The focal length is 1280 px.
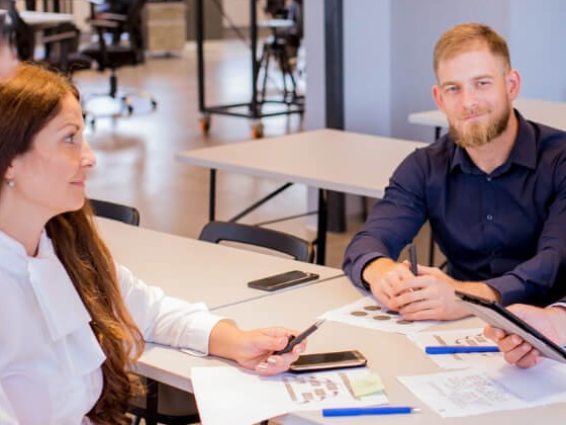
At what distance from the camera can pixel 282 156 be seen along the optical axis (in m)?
5.13

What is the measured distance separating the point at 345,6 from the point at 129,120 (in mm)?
4814

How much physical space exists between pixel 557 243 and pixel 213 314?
2.86 feet

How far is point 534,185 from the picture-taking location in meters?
3.32

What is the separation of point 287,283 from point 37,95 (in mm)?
1081

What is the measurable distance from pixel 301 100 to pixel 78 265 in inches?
346

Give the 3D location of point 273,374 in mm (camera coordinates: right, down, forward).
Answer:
(-17, 326, 2599)

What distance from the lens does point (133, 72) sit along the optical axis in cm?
1500

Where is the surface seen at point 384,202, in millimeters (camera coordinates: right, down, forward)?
(280, -27, 3502)

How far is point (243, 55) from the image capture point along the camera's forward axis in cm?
1617

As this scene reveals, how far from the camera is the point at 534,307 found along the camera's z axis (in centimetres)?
280

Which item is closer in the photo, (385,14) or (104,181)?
(385,14)

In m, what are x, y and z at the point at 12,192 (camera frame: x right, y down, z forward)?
(-0.49, -0.04, 2.36)

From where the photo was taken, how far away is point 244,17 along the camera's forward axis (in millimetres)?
18743

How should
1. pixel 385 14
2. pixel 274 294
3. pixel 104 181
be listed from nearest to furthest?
pixel 274 294
pixel 385 14
pixel 104 181

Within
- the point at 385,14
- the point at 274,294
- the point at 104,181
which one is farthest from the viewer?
the point at 104,181

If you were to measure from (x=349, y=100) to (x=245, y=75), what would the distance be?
7222mm

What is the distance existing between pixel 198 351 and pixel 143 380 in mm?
357

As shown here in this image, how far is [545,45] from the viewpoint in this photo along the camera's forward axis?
6.74 meters

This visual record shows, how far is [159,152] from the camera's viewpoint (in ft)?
32.0

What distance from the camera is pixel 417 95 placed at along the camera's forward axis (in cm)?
700
